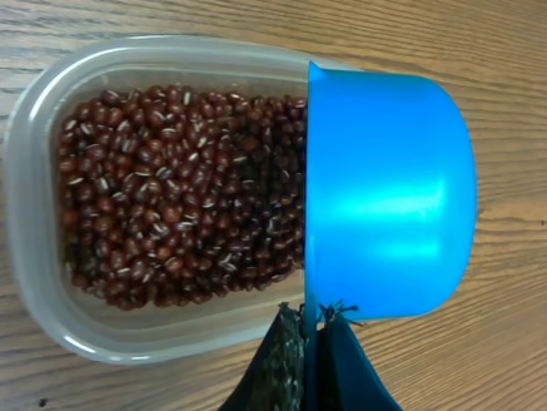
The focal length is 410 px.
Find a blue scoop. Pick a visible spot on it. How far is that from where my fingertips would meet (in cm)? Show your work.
Where the fingertips would meet: at (320, 332), depth ≈ 9.5 cm
Blue scoop: at (392, 181), depth ≈ 9.7 cm
Ahead = object depth − fingertip depth = 9.7 − 9.5 = 0.2 cm
Right of the fingertips ≈ 1.7 cm
Down from the fingertips ≈ -3.5 cm
Distance = √(ahead² + right² + down²) = √(0.2² + 1.7² + (-3.5)²) = 3.9 cm
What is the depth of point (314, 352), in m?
0.078
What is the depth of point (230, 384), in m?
0.239
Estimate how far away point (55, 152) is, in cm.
14.8
